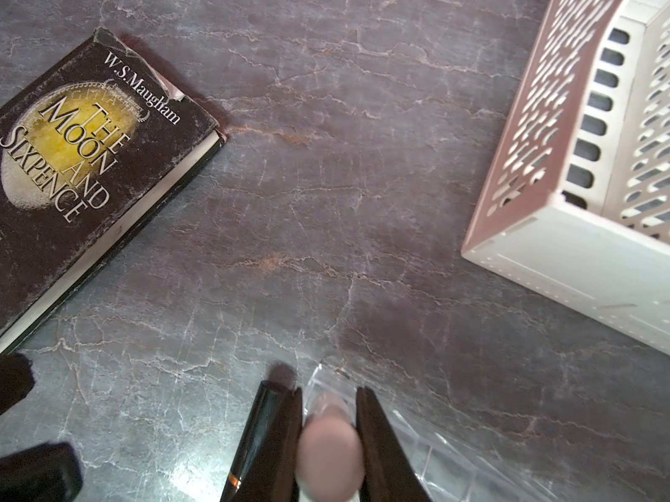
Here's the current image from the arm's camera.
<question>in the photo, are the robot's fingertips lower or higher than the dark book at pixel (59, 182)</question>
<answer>lower</answer>
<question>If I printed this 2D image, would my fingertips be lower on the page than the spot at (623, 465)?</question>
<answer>no</answer>
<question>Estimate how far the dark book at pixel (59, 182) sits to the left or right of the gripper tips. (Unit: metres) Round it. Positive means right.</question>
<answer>-0.20</answer>
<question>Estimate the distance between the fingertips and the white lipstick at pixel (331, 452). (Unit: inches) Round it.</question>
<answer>1</answer>
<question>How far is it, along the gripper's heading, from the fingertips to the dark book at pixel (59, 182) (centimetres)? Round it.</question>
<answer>14</answer>
